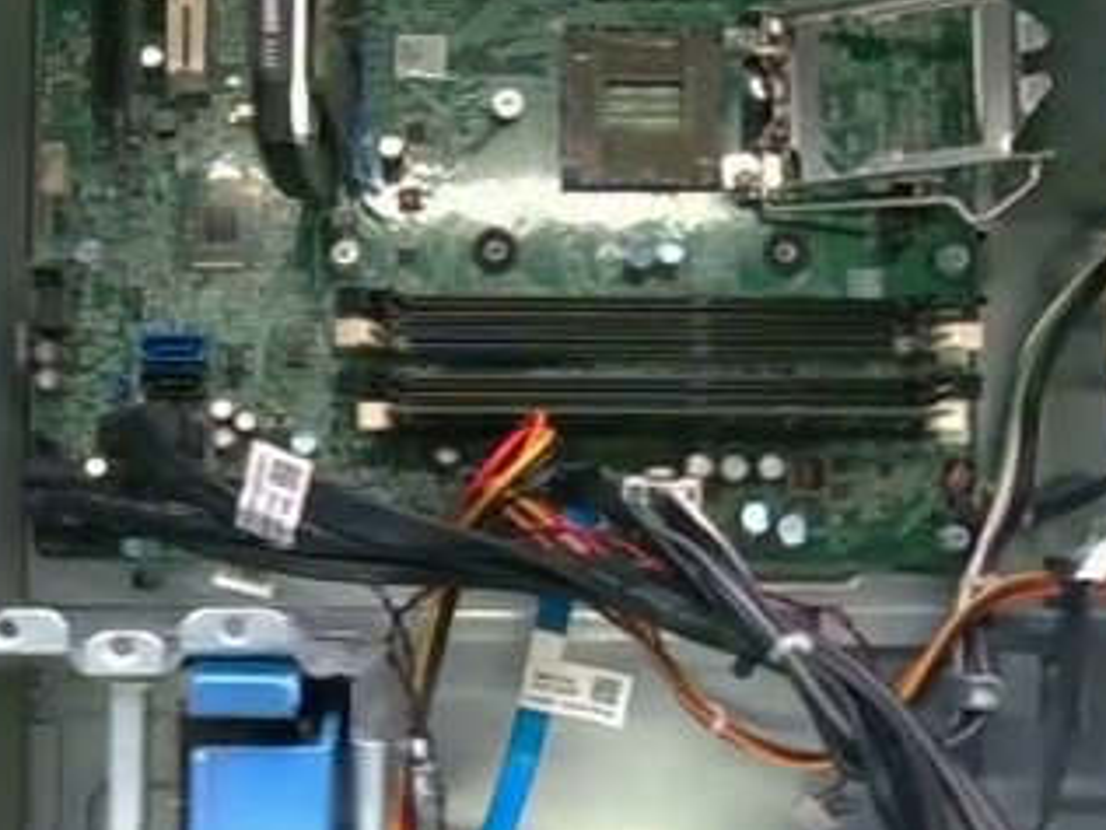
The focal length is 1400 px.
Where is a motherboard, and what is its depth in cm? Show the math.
Pixel: (519, 54)
Edge pixels: (38, 113), (1007, 140)
Span in the image = sqrt((1007 - 38)^2 + (140 - 113)^2) = 969 px
True span: about 24.6 cm
Distance from the camera = focal length * true span / span in the image = 1400 * 24.6 / 969 = 35.5 cm
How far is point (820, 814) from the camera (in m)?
0.371
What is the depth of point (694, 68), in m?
0.361
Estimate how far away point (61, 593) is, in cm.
36.9
